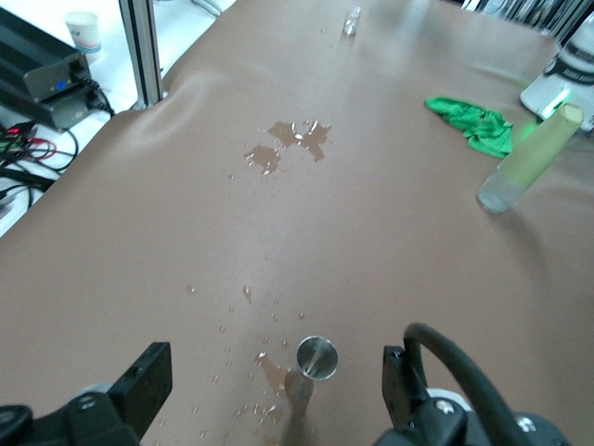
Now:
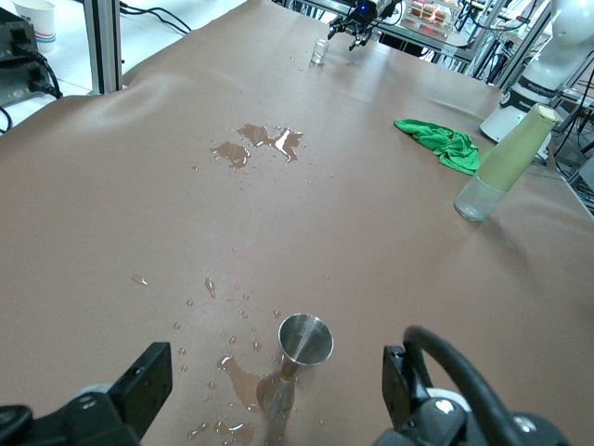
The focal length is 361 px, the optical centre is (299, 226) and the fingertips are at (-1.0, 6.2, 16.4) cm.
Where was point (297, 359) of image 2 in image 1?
[309, 373]
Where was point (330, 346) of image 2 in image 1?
[336, 363]
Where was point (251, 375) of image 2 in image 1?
[280, 369]
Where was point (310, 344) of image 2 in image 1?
[322, 357]
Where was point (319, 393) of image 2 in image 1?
[336, 382]
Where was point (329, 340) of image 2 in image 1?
[336, 358]
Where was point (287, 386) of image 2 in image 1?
[305, 382]
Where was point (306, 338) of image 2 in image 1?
[319, 353]
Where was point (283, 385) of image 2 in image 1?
[302, 381]
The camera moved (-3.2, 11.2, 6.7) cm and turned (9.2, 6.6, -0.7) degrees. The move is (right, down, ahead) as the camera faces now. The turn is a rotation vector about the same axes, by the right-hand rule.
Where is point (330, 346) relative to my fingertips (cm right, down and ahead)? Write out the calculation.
In image 1: (336, 363)
Lens distortion: small
With the camera's turn undone = (336, 363) rotated by (-9.2, -6.6, 0.7) degrees = (293, 434)
Parallax in y = 434 - 346 = 88 px
Pixels from centre = 434 - 226 = 208 px
Depth = (focal length * move down - pixels from centre * move ahead) / parallax = (361 * 11.2 - 208 * 6.7) / 88 = (4043.2 - 1393.6) / 88 = 2649.6 / 88 = 30.1 cm
Right of the camera = (x - centre x) * depth / focal length = (330 - 299) * 30.1 / 361 = 2.6 cm
Down from the camera = (y - centre y) * depth / focal length = (346 - 226) * 30.1 / 361 = 10.0 cm
From the fingertips = (right, down, depth) - fingertips = (2.6, 10.0, 30.1) - (-1.0, 6.2, 16.4) = (3.6, 3.8, 13.7) cm
If I closed now, would that point be between the fingertips? no
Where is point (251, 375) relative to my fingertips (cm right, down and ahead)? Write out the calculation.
In image 1: (280, 369)
Lens distortion: small
With the camera's turn undone = (280, 369) rotated by (-9.2, -6.6, 0.7) degrees = (232, 443)
Parallax in y = 443 - 375 = 68 px
Pixels from centre = 443 - 226 = 217 px
Depth = (focal length * move down - pixels from centre * move ahead) / parallax = (361 * 11.2 - 217 * 6.7) / 68 = (4043.2 - 1453.9) / 68 = 2589.3 / 68 = 38.1 cm
Right of the camera ~ -5.2 cm
Down from the camera ~ 15.8 cm
From the fingertips = (right, down, depth) - fingertips = (-5.2, 15.8, 38.1) - (-1.0, 6.2, 16.4) = (-4.2, 9.6, 21.7) cm
If I closed now, would that point be between the fingertips? no
